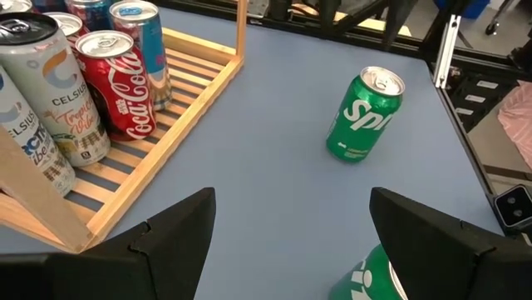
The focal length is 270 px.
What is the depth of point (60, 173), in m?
0.27
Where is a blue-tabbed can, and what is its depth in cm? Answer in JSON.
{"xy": [135, 17], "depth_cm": 30.3}
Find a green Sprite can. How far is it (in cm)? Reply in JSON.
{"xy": [371, 101], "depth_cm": 31.1}
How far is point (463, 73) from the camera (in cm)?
62.0
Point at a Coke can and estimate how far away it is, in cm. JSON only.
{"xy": [111, 62], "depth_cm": 27.2}
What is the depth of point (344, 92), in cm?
50.2
